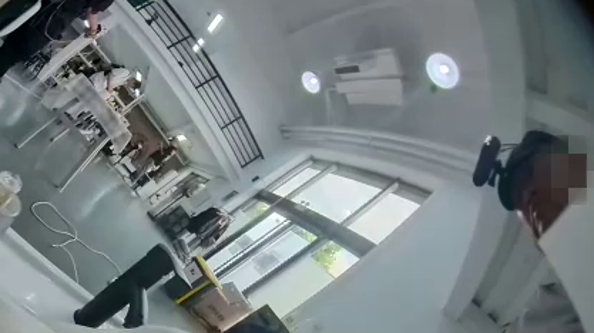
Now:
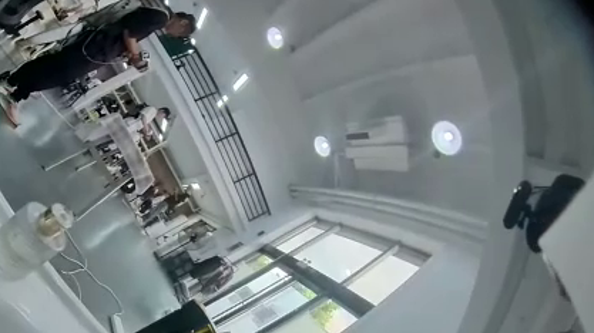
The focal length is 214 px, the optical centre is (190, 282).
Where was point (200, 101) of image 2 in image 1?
[173, 48]
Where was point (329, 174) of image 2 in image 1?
[321, 111]
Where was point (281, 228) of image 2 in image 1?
[276, 171]
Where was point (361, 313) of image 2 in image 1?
[363, 253]
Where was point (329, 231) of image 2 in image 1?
[326, 171]
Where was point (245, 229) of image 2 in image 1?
[239, 176]
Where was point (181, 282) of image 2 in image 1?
[180, 239]
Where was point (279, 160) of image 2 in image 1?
[267, 100]
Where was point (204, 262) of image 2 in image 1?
[200, 215]
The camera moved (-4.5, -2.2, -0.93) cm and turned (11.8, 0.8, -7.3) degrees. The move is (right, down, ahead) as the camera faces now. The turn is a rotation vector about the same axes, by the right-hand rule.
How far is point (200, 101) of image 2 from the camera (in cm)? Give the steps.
In image 1: (173, 48)
Lens distortion: too large to triangulate
Depth ≈ 450.4 cm
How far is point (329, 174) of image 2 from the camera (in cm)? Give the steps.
In image 1: (321, 111)
Lens distortion: too large to triangulate
Depth ≈ 473.7 cm
